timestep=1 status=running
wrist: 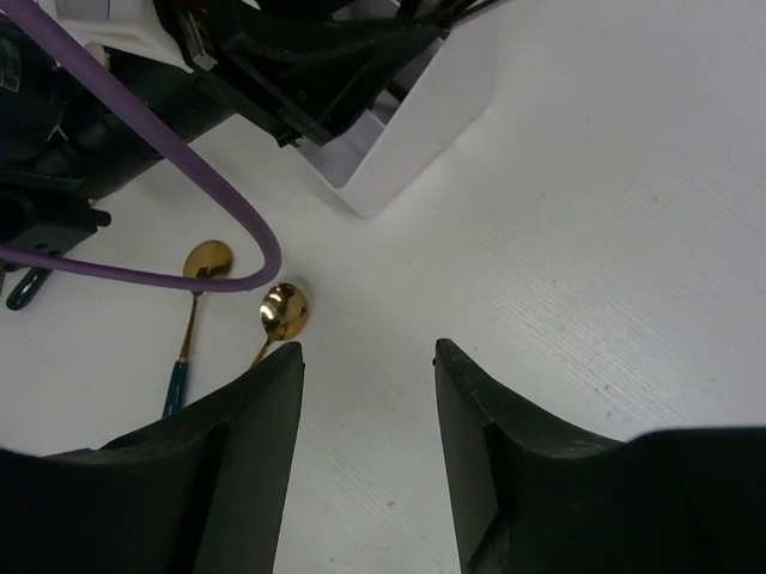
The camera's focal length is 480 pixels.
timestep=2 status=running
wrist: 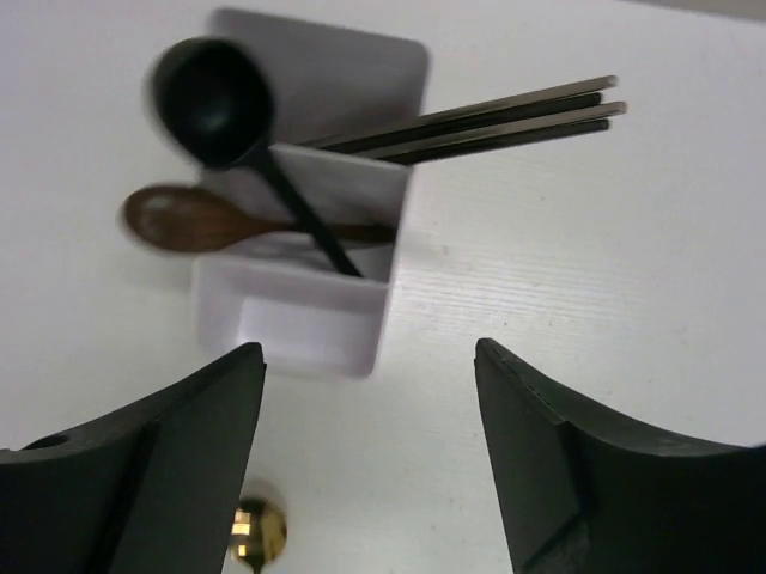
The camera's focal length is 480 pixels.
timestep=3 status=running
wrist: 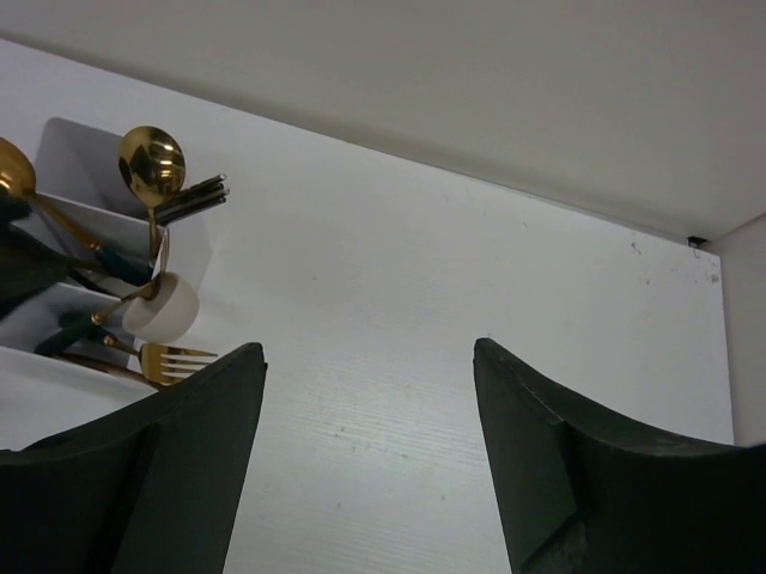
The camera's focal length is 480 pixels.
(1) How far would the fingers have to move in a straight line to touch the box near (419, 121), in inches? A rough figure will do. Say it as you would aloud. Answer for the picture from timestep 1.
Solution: Seven inches
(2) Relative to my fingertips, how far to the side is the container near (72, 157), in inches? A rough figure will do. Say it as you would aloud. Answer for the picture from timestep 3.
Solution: Left nine inches
